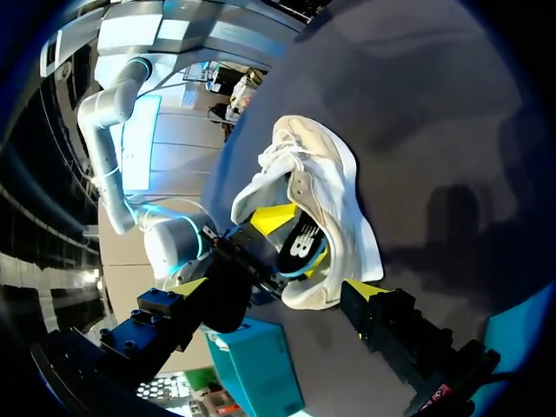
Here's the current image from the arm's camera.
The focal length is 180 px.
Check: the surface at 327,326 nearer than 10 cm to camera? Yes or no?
no
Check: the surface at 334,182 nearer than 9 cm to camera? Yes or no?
no
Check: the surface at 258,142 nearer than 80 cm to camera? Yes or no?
yes
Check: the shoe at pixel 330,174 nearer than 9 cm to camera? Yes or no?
no
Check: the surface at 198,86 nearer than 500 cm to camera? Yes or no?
yes
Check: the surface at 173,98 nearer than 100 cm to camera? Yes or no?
no
